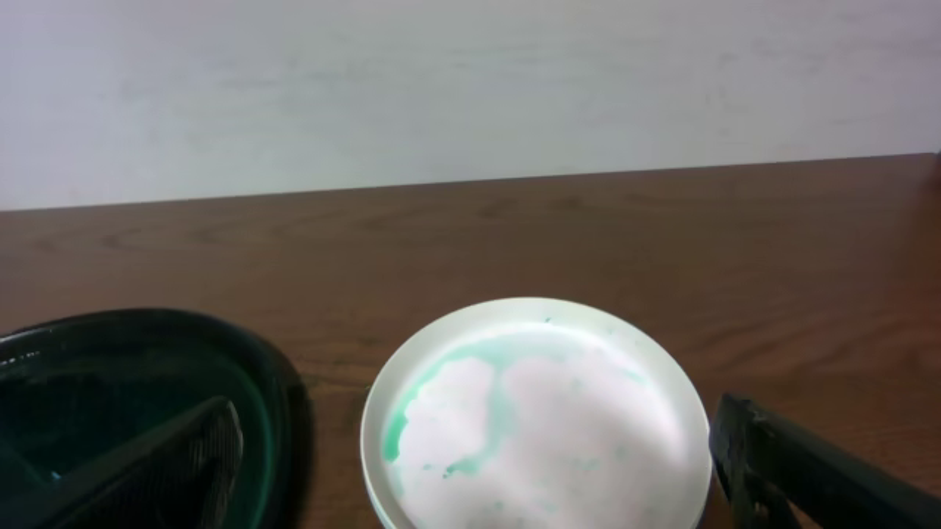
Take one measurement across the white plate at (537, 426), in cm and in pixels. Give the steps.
Actual size ≈ 19.2 cm
Opposite edges: (365, 413), (705, 413)
Size in the image = 705 - 365 = 340 px
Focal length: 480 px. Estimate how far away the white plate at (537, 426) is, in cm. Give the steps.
Distance from the camera = focal length · actual size / size in the image = 480 · 19.2 / 340 = 27.1 cm
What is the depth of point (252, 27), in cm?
53.4
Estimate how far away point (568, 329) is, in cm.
33.1
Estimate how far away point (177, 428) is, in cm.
8.2
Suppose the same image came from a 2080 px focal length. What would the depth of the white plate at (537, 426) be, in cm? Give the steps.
Distance from the camera = focal length · actual size / size in the image = 2080 · 19.2 / 340 = 117.5 cm
